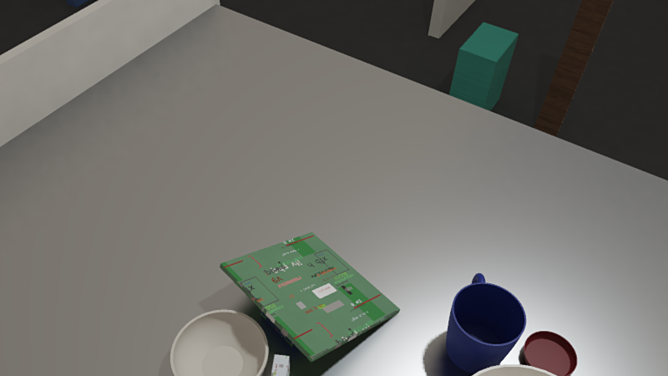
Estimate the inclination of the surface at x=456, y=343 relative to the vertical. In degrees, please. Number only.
5
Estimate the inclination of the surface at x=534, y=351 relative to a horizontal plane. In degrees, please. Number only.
0
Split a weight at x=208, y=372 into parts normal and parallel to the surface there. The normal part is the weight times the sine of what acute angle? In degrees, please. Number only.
89
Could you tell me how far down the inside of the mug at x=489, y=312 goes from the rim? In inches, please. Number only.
3.1
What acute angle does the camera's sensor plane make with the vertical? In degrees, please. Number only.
47
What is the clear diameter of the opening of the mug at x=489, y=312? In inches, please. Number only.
3.2
